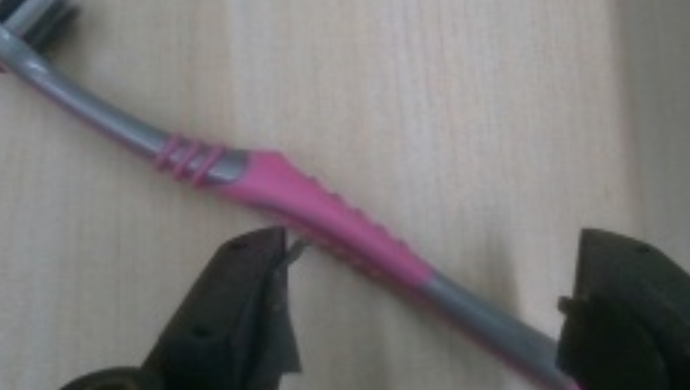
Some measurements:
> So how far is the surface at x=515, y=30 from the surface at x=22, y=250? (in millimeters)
103 millimetres.
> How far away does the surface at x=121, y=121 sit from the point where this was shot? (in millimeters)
115 millimetres.
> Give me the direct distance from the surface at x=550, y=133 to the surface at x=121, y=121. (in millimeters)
82 millimetres.
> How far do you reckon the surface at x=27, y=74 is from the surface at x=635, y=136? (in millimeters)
117 millimetres.
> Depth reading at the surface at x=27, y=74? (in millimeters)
114 millimetres.
